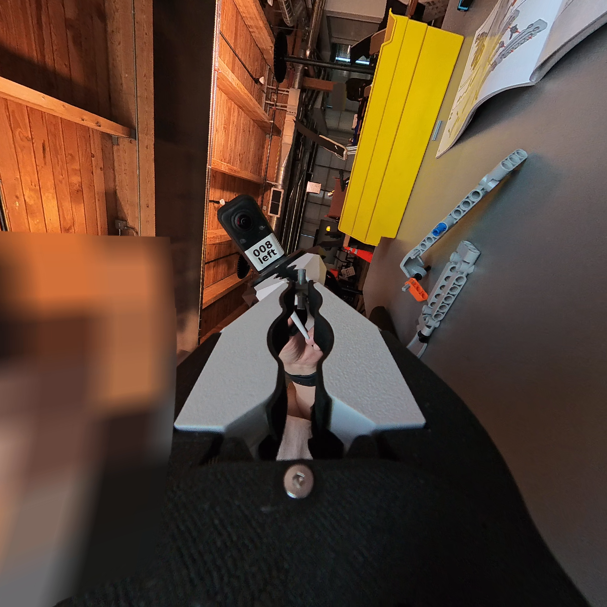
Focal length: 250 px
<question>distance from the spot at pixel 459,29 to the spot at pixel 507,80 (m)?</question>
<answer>0.351</answer>
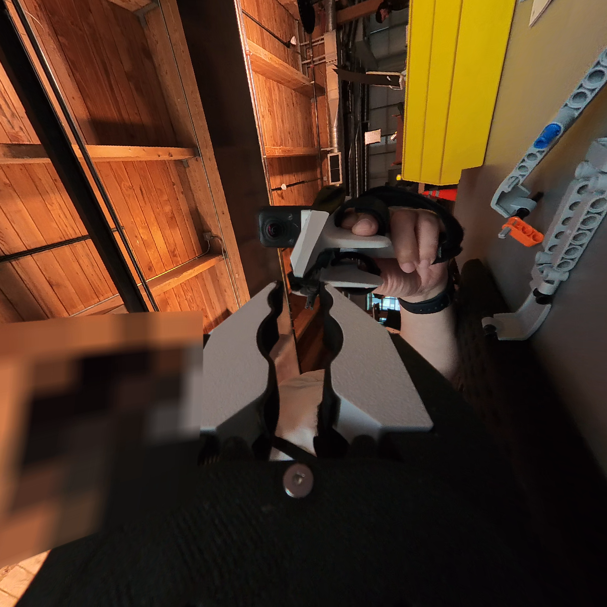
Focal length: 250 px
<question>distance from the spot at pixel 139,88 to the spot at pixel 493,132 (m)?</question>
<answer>3.565</answer>
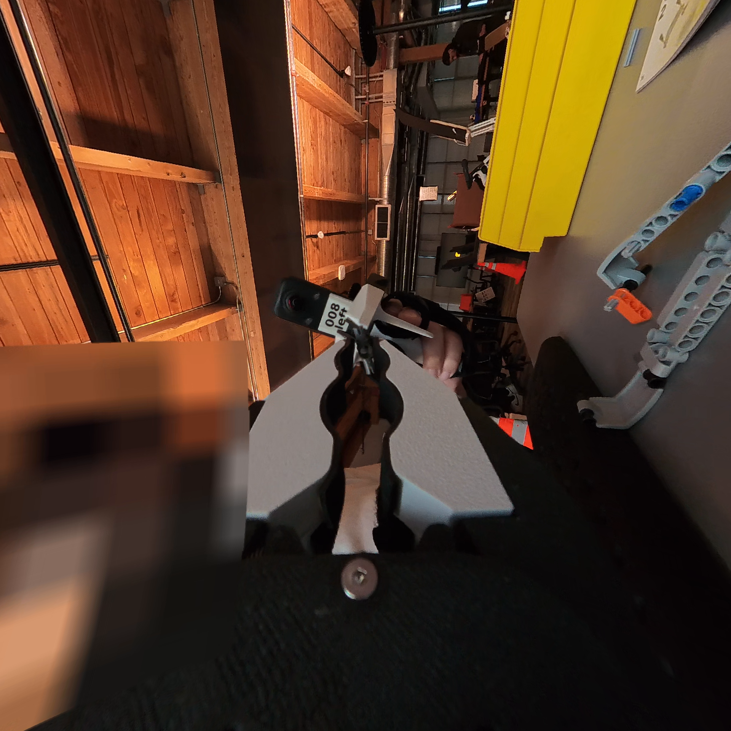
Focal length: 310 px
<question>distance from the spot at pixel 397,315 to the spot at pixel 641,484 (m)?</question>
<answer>0.166</answer>
